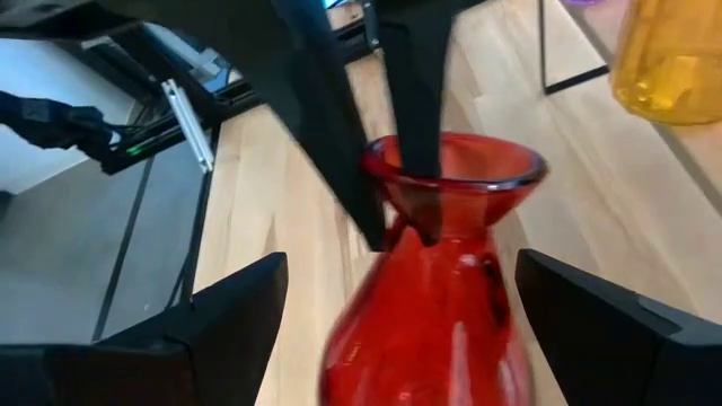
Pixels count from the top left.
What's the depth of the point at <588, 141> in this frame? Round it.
0.35 meters from the camera.

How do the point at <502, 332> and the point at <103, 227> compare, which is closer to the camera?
The point at <502, 332> sits closer.

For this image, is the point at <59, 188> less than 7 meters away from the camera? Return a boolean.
true

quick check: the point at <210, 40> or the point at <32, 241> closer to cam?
The point at <210, 40> is in front.

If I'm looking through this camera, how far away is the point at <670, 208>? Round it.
It's about 0.30 meters away.

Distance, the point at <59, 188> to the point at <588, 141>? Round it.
Looks like 3.65 meters.

